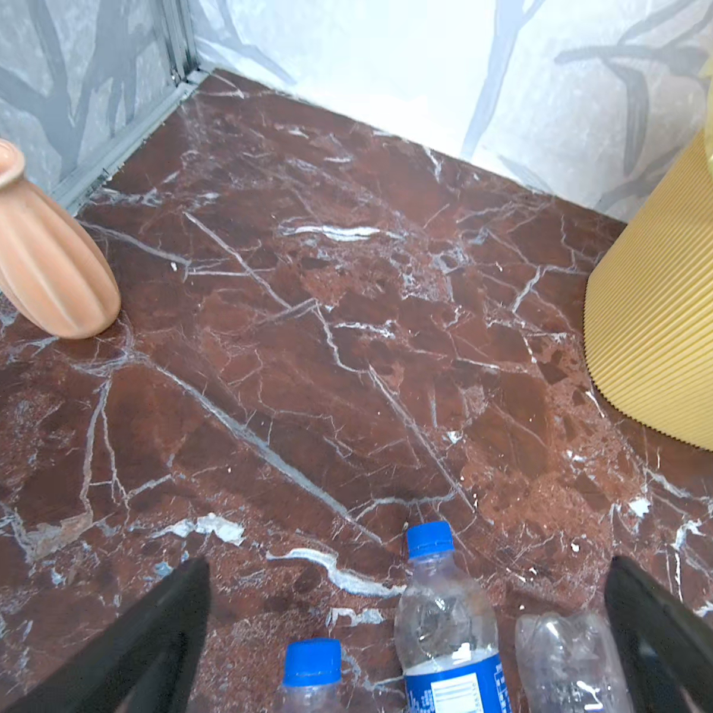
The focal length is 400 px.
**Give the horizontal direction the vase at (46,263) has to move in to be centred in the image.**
right

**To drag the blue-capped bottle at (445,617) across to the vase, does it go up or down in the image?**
up

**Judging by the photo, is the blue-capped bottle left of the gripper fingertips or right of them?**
right

